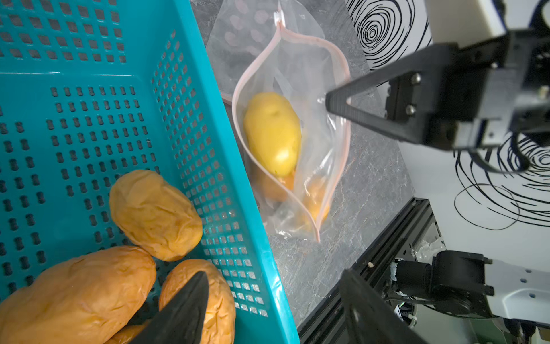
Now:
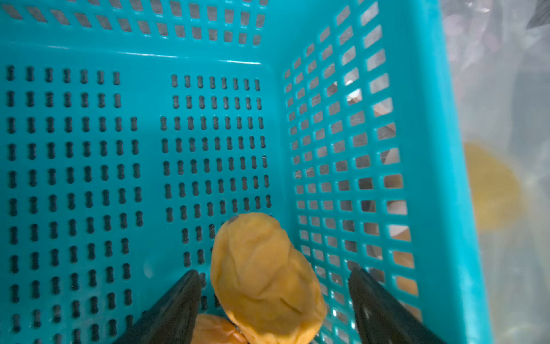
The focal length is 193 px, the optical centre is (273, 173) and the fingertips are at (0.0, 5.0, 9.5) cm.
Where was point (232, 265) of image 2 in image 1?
[122, 197]
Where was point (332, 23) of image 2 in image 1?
[165, 49]
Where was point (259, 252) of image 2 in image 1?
[137, 184]
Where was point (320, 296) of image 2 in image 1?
[189, 206]
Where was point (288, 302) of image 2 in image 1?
[162, 207]
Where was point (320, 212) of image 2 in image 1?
[196, 169]
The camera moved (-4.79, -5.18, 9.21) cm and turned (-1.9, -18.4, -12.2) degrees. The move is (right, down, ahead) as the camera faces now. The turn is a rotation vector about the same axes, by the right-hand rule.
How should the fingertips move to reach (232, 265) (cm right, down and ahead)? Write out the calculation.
Match in image 1: (122, 197)
Lens distortion: small
Corrected for the turn = (122, 197) rotated by (1.9, 18.4, 12.2) degrees = (203, 166)
Parallax in y = 166 - 265 = -99 px
Pixels from centre = 166 - 173 = -7 px
Depth = (focal length * move down - pixels from centre * move ahead) / parallax = (193 * (-5.18) - (-7) * 9.21) / (-99) = (-999.74 - (-64.47)) / (-99) = -935.27 / (-99) = 9.4 cm
Right of the camera: about -2.0 cm
Down from the camera: about 4.2 cm
From the fingertips = (right, down, depth) - fingertips = (-2.0, 4.2, 9.4) - (0.0, 5.0, 9.5) = (-2.0, -0.8, -0.1) cm
Is that point where the fingertips would close? maybe
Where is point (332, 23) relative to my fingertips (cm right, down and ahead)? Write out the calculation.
Match in image 1: (165, 49)
Lens distortion: small
Corrected for the turn = (165, 49) rotated by (1.9, 18.4, 12.2) degrees = (260, 40)
Parallax in x = 260 - 332 = -72 px
Pixels from centre = 260 - 273 = -13 px
Depth = (focal length * move right - pixels from centre * move ahead) / parallax = (193 * (-4.79) - (-13) * 9.21) / (-72) = (-924.47 - (-119.73)) / (-72) = -804.74 / (-72) = 11.2 cm
Right of the camera: about 3.4 cm
Down from the camera: about -8.2 cm
From the fingertips = (right, down, depth) - fingertips = (3.4, -8.2, 11.2) - (0.0, 5.0, 9.5) = (3.4, -13.2, 1.7) cm
Is that point where the fingertips would close? no
